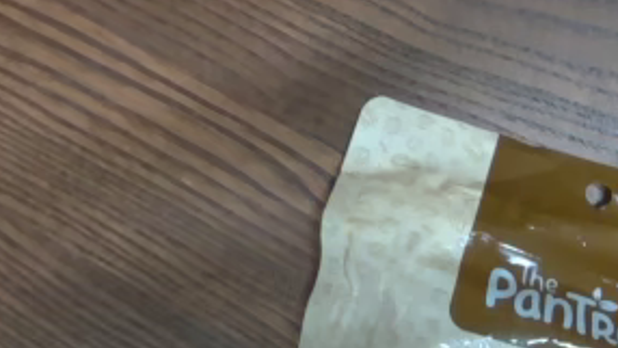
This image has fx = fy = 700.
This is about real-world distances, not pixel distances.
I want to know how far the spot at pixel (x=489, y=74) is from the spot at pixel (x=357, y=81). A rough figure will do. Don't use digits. four centimetres
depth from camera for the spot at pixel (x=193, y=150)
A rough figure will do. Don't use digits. twenty-three centimetres
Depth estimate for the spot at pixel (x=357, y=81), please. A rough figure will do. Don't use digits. twenty-three centimetres
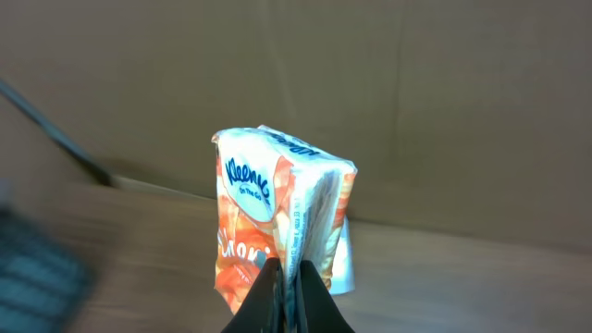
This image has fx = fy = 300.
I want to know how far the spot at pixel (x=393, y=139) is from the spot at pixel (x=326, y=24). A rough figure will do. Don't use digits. seventeen centimetres
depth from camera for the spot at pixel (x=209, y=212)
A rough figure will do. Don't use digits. sixty-eight centimetres
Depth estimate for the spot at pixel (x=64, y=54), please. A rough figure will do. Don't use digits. forty-seven centimetres
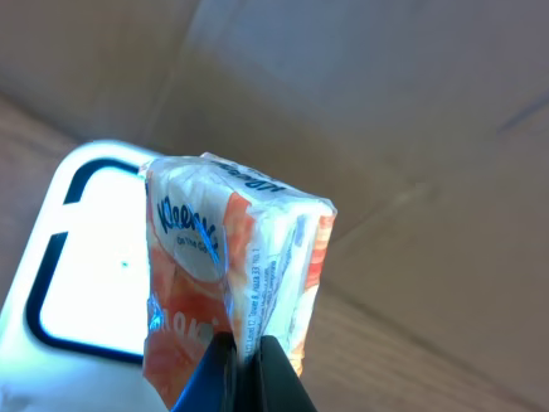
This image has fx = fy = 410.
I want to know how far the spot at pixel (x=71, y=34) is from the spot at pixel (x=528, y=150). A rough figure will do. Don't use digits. twenty-four centimetres
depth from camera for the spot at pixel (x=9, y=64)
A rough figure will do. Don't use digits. twenty-five centimetres
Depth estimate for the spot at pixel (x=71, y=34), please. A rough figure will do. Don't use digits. twenty-two centimetres
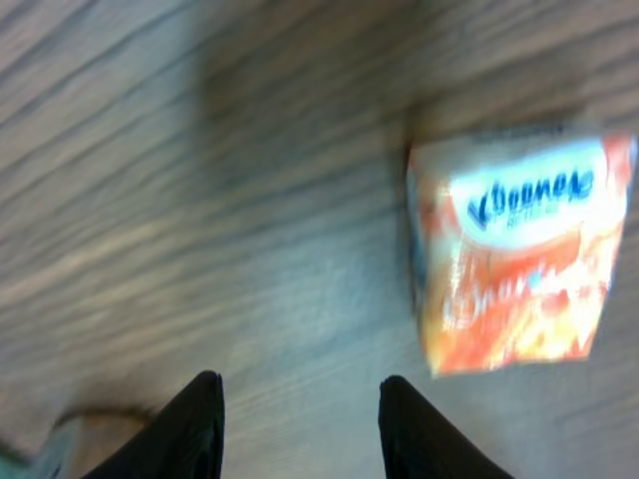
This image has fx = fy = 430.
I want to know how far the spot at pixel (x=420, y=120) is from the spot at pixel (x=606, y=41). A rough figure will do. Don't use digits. five centimetres
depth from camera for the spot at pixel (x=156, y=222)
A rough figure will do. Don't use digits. fourteen centimetres
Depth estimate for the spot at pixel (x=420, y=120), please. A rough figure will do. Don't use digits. twelve centimetres
